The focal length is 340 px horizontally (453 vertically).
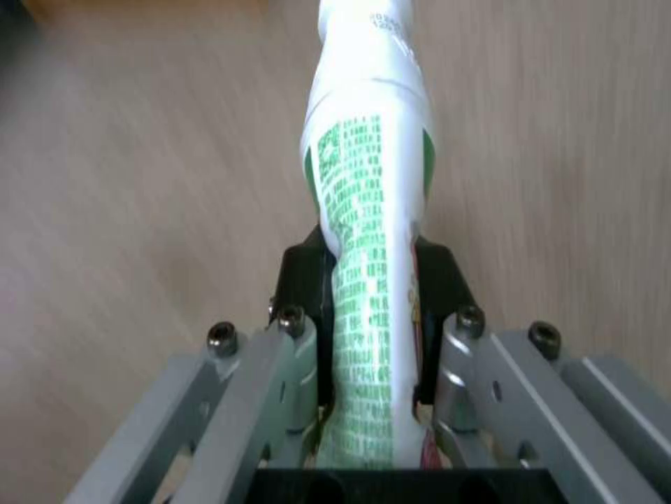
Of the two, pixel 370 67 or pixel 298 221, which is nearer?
pixel 370 67

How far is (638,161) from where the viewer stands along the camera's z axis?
0.650 ft

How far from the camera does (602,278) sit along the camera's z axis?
176mm

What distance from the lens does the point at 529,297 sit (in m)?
0.181

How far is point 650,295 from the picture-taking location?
6.61 inches

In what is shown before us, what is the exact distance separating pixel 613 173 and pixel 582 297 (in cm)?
6.8

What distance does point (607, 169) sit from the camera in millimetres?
201

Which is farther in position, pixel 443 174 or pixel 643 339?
pixel 443 174

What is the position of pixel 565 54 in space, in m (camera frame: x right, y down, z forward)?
(0.165, -0.108, 0.245)

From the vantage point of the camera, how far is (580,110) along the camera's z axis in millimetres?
222

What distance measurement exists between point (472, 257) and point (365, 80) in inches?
4.75

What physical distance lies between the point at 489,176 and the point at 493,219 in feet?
0.082

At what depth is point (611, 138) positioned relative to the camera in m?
0.208

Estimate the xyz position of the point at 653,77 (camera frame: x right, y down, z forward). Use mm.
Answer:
(205, -86, 220)

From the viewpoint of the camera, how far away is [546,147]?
217mm

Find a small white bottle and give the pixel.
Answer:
(370, 210)

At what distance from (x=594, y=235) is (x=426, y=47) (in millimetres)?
169

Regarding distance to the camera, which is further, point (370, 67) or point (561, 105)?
point (561, 105)
